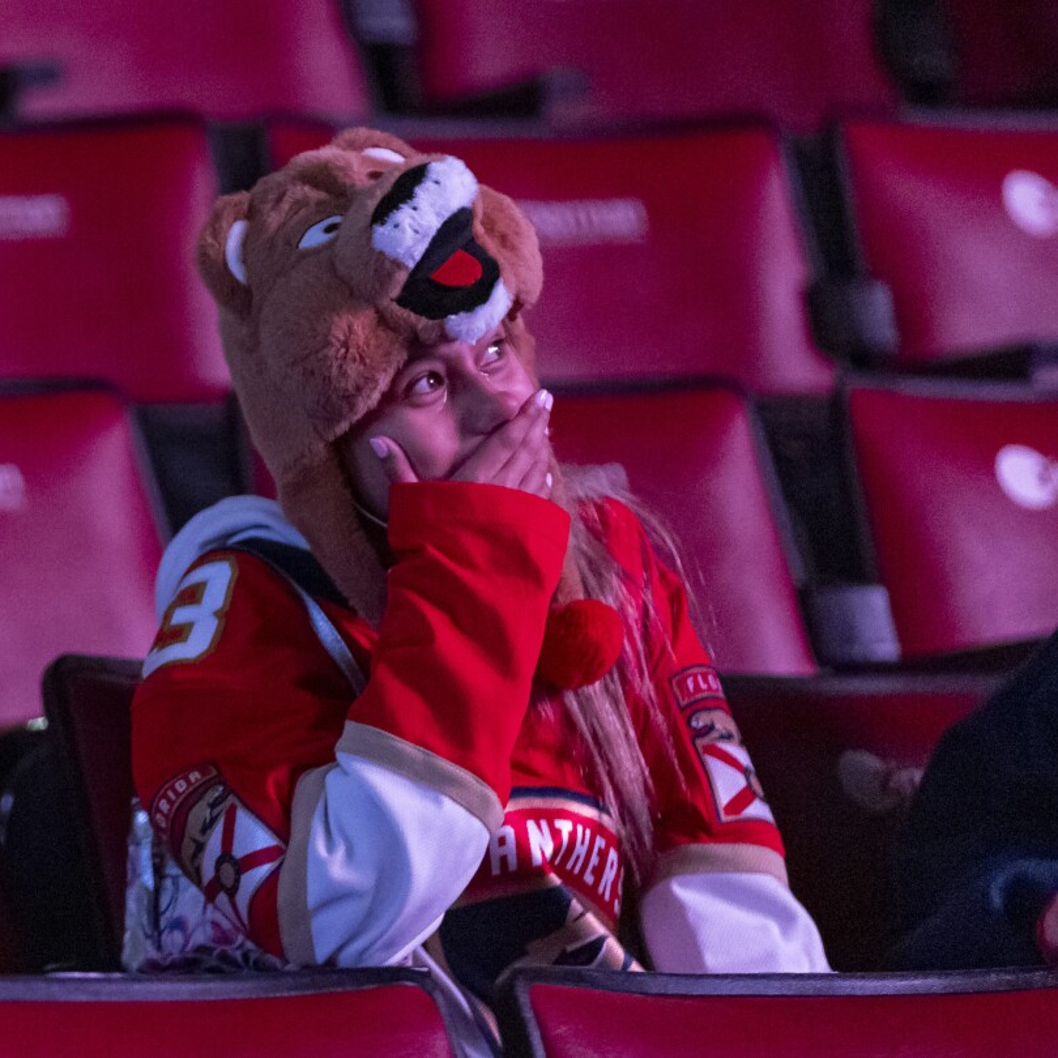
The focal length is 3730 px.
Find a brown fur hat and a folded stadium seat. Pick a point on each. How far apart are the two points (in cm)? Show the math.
Brown fur hat: at (355, 310), depth: about 301.4 cm
Folded stadium seat: at (118, 1014), depth: about 263.6 cm
Offset across the image: about 55.3 cm
Depth offset = 301.4 - 263.6 = 37.8 cm
Straight-line distance = sqrt(offset across the image^2 + depth offset^2) = sqrt(55.3^2 + 37.8^2) = 67.0 cm
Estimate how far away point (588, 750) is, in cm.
313.2
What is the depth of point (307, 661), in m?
3.06
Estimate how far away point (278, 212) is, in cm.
311.5
